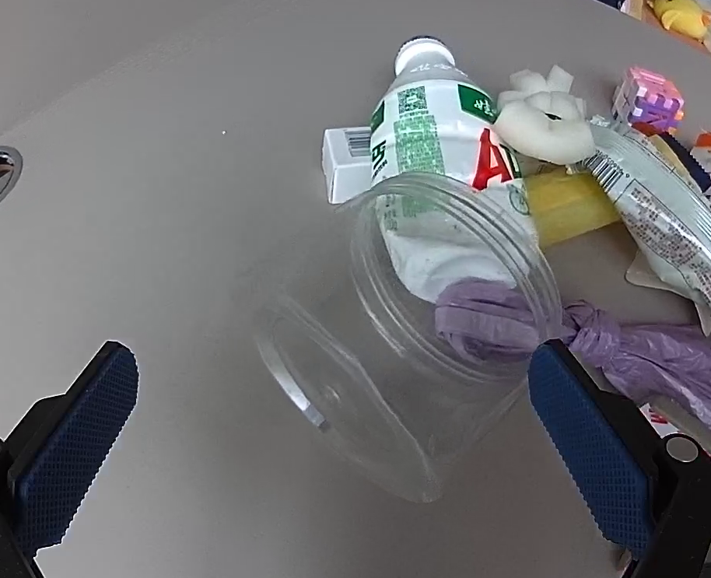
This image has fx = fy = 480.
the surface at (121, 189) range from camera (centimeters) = 22.2
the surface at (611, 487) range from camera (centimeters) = 7.1
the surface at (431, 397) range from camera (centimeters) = 17.7
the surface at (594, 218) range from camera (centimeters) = 21.1
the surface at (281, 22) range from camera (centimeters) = 33.3
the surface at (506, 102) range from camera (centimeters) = 18.5
